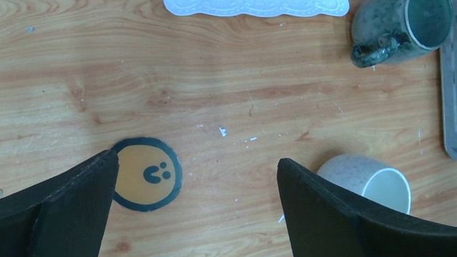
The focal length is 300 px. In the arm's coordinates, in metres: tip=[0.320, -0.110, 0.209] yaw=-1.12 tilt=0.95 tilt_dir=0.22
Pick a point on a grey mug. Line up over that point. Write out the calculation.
Grey mug: pixel (402, 19)
Spot straight below the gripper: (144, 145)
Gap right in the image: about 0.275 m
Gap up in the image: about 0.150 m
Image right, in the arm's axes = (cos(yaw), sin(yaw)) = (cos(-1.12), sin(-1.12)) = (0.436, -0.900)
Image up, in the arm's axes = (-sin(yaw), cos(yaw)) = (0.900, 0.436)
Move = gap right * image right + gap up * image up = 0.275 * (0.436, -0.900) + 0.150 * (0.900, 0.436) = (0.255, -0.182) m
Target = tip + move = (0.320, -0.110) + (0.255, -0.182) = (0.575, -0.292) m
Length of the move = sqrt(0.255^2 + (-0.182)^2) = 0.313 m
Lined up before the move (within 0.02 m)? 0.313 >= 0.02, so no
